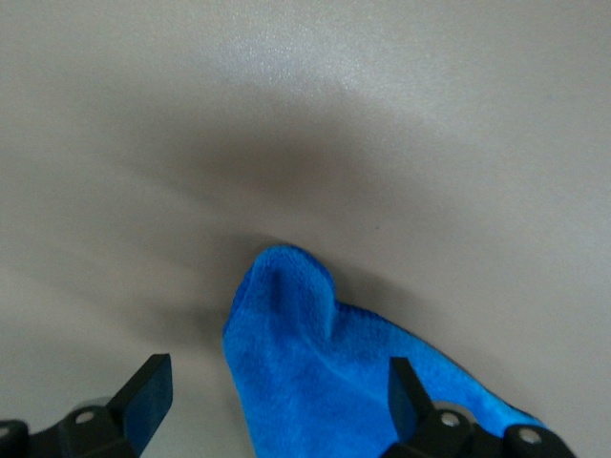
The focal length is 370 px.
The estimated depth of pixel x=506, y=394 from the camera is 0.212m.
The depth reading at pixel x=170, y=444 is 0.221m.
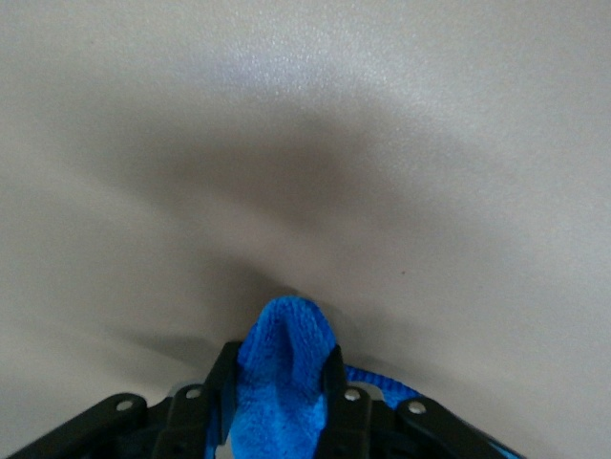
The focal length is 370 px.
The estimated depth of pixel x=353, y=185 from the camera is 0.137m.
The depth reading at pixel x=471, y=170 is 0.136m.
